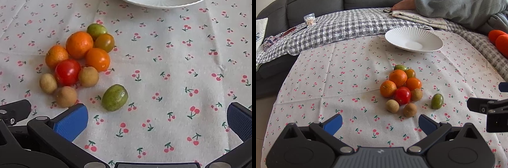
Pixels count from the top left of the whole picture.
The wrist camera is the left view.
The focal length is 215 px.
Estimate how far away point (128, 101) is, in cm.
26.9
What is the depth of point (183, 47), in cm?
33.9
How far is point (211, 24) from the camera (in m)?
0.379
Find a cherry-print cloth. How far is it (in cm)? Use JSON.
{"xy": [186, 56], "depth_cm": 32.3}
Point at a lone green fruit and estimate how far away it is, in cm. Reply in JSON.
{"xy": [114, 97], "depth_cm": 24.7}
